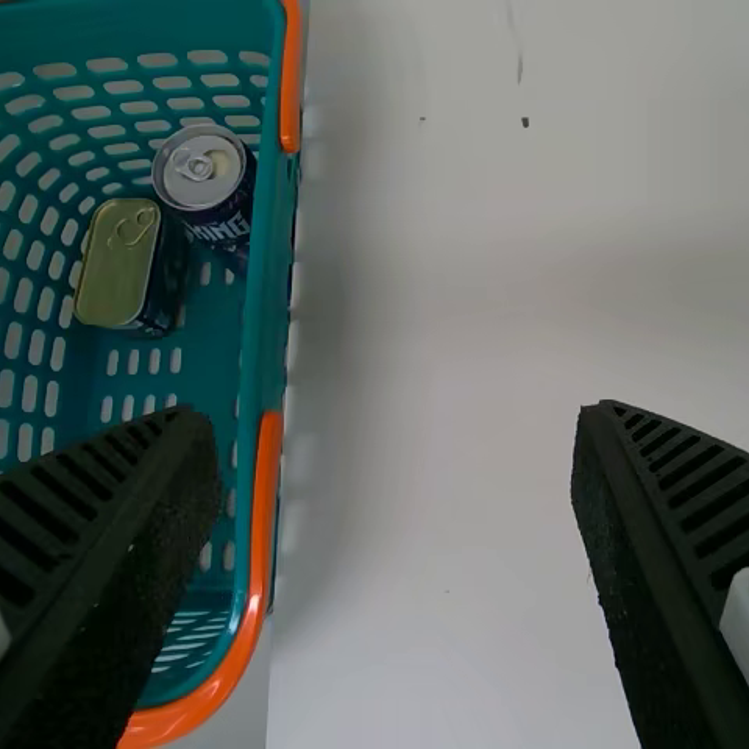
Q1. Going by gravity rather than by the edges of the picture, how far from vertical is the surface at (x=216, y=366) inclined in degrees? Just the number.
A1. 89

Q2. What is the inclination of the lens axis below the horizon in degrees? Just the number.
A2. 73

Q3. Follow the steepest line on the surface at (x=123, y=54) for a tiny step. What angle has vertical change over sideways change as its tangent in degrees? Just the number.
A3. 83

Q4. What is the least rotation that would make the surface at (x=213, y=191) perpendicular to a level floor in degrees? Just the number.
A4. 88

